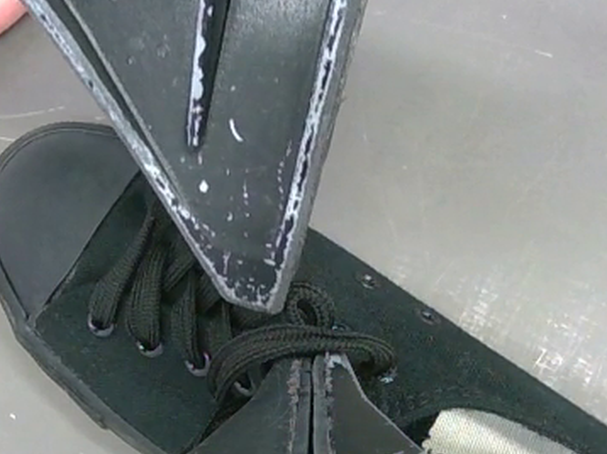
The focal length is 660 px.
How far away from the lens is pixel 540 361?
0.219 m

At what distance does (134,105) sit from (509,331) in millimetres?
154

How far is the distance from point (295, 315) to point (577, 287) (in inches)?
4.46

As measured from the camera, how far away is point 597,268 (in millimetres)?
231

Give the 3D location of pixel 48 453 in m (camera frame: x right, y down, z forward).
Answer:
(-0.086, 0.076, 0.218)

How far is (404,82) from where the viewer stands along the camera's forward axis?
0.874ft

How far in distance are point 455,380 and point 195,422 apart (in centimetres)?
7.4

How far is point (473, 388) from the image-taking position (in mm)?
163

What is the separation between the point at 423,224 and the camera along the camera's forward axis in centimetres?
24.2

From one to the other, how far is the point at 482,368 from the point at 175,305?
8.4 cm

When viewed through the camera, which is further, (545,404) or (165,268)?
(165,268)

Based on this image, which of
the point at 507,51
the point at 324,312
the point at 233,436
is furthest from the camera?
the point at 507,51

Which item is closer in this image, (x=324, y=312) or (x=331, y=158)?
(x=324, y=312)

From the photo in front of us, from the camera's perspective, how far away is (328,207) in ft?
0.812

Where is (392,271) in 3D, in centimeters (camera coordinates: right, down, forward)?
(3.2, 1.6, 23.6)

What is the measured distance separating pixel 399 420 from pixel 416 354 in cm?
2.2

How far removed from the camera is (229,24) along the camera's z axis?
117mm

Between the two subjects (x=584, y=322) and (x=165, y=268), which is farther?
(x=584, y=322)

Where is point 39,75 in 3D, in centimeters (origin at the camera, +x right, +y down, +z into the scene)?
(-11.0, -6.3, 28.0)

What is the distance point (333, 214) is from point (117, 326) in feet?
0.299

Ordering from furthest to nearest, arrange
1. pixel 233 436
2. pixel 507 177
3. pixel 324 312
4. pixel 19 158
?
pixel 507 177 > pixel 19 158 > pixel 324 312 > pixel 233 436

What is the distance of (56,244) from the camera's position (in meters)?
0.202

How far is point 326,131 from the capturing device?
0.121 meters
